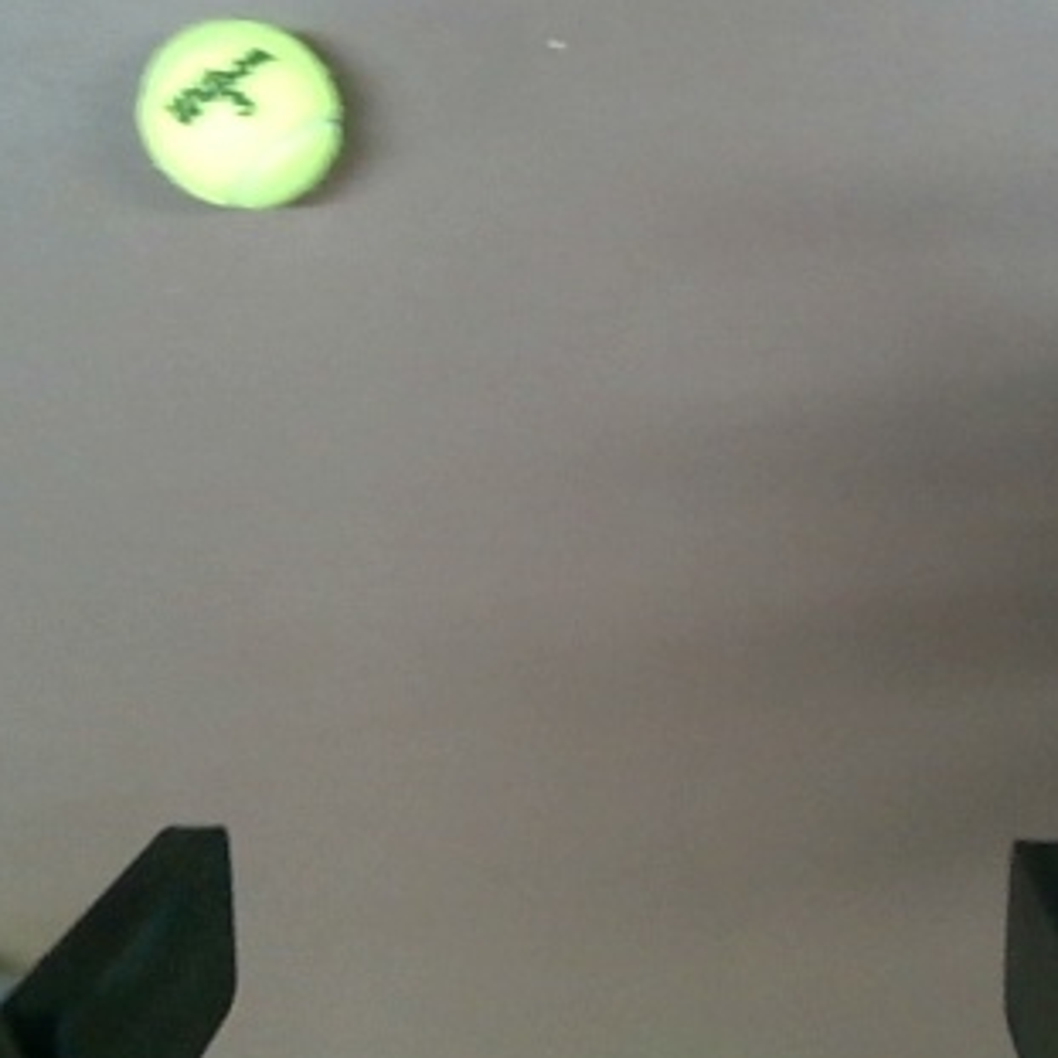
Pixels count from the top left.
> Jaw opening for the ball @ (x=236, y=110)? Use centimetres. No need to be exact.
7 centimetres
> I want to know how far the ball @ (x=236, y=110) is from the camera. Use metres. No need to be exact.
0.46 metres
